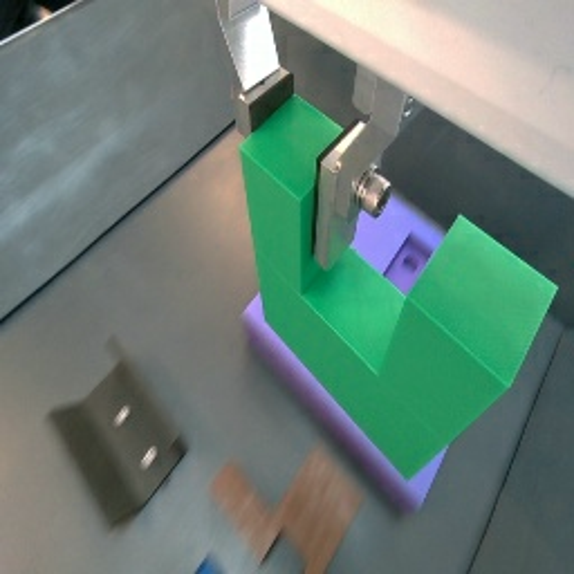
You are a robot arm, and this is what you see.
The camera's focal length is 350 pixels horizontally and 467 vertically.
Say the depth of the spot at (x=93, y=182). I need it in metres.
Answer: 0.494 metres
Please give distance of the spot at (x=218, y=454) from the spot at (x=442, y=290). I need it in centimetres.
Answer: 33.9 centimetres
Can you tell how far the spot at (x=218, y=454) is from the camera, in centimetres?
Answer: 38.7 centimetres
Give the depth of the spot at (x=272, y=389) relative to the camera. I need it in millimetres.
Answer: 418 millimetres
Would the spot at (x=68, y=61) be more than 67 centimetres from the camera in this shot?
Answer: No
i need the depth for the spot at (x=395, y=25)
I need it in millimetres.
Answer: 67 millimetres
